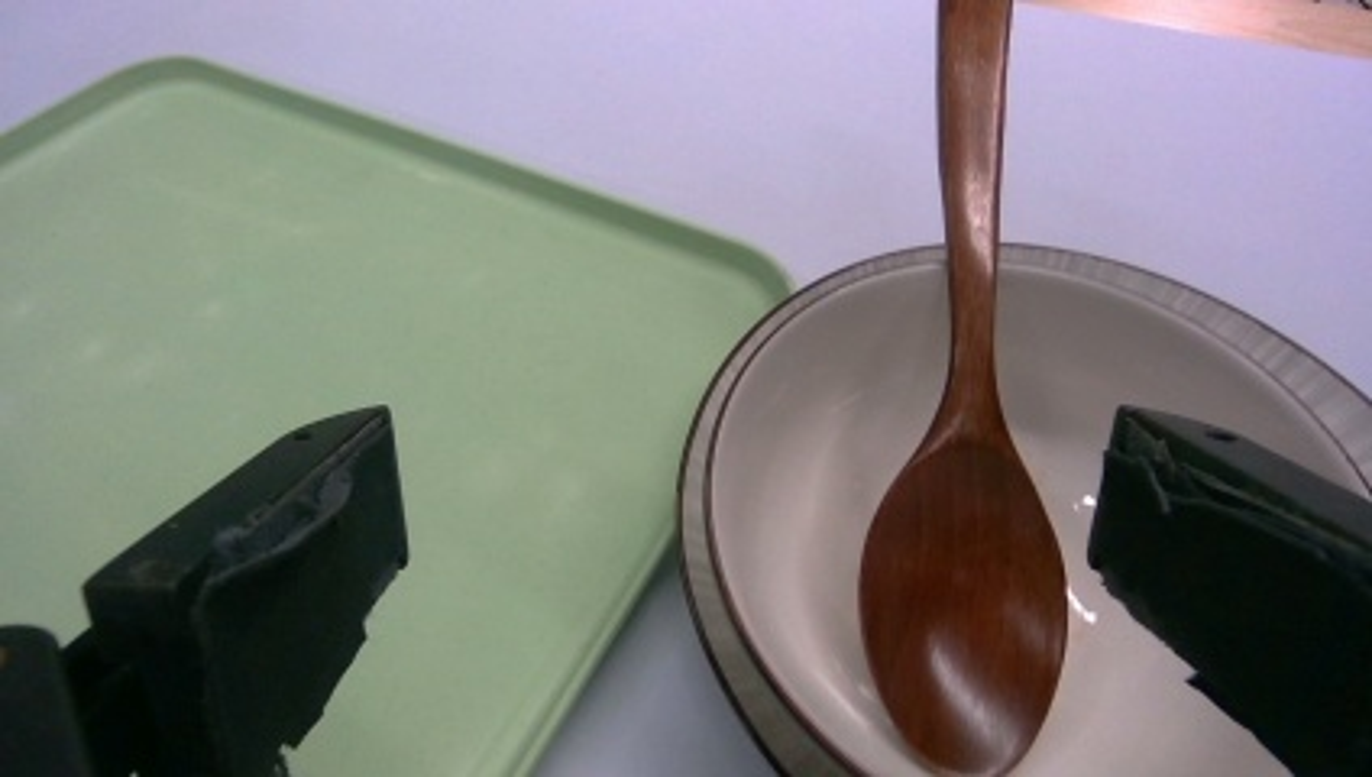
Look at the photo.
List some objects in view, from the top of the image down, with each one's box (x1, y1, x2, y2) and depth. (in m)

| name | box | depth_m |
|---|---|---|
| brown wooden spoon | [861, 0, 1068, 774] | 0.142 |
| green tray | [0, 62, 790, 777] | 0.279 |
| beige ceramic bowl | [680, 246, 1372, 777] | 0.162 |

